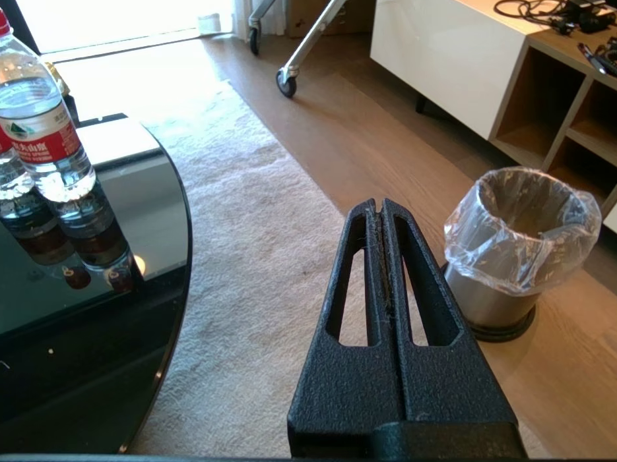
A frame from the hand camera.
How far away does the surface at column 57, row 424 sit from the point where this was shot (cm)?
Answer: 35.4
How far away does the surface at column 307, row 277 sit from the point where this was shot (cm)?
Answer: 101.4
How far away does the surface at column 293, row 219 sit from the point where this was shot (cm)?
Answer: 114.5
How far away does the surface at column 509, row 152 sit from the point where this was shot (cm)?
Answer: 117.8
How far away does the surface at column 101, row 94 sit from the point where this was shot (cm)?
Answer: 159.6
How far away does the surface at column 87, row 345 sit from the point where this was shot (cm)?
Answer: 40.4
